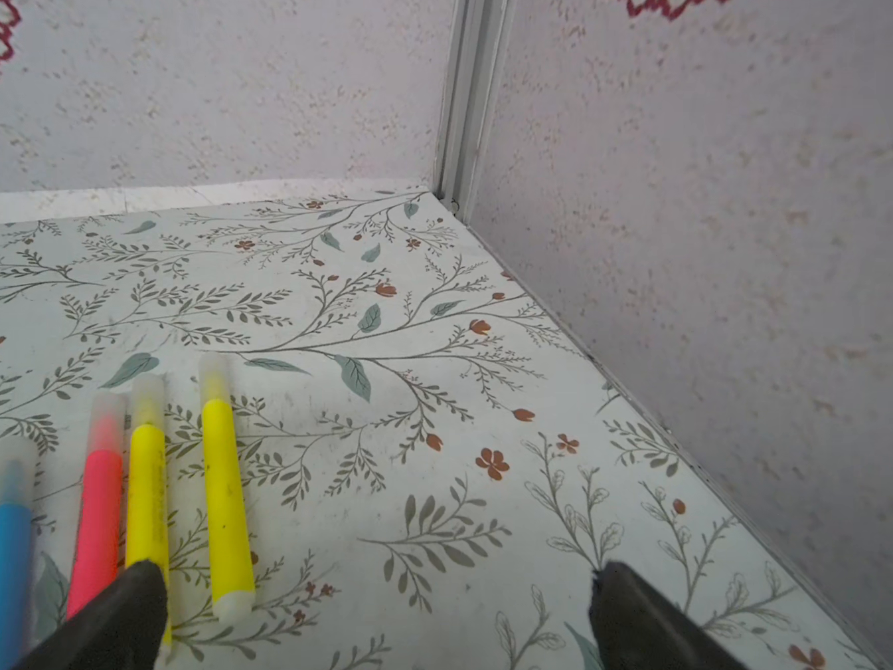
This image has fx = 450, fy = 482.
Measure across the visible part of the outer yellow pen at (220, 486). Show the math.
Real size ≈ 13.4 cm
Edge pixels: (205, 353), (236, 621)
Apparent size = √((236 - 205)² + (621 - 353)²) = 270 px
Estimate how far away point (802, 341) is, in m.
0.232
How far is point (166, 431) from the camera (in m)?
0.231
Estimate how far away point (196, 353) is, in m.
0.274
